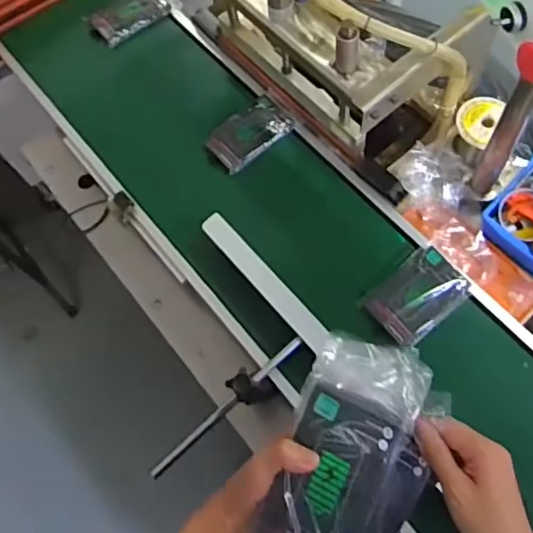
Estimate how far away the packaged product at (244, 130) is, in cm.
92.5
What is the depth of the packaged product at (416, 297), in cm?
79.1
